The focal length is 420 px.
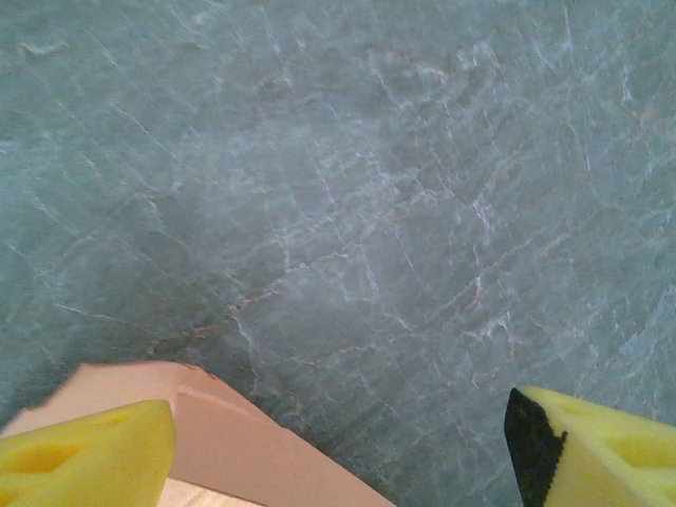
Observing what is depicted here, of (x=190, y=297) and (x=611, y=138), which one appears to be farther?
(x=611, y=138)

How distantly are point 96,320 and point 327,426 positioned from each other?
4.79 inches

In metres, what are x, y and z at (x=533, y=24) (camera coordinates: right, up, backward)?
(0.119, 0.136, -0.243)

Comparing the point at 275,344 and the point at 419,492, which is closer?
the point at 275,344

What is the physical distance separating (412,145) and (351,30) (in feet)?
0.210

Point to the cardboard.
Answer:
[243, 444]

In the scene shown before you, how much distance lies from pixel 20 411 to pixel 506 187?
0.262 meters

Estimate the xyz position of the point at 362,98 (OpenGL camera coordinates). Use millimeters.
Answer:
(15, 78, -207)

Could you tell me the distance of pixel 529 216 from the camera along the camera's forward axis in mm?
253

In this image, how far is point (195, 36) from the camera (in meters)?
0.177

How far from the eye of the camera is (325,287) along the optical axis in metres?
0.208

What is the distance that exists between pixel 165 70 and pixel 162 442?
15.1cm

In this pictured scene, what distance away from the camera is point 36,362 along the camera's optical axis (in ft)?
0.542

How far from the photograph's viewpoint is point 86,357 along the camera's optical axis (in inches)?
6.75

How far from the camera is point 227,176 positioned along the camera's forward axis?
18.7cm

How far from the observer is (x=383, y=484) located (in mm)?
230

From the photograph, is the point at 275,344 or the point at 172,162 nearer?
the point at 172,162

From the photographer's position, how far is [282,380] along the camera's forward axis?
20.4cm
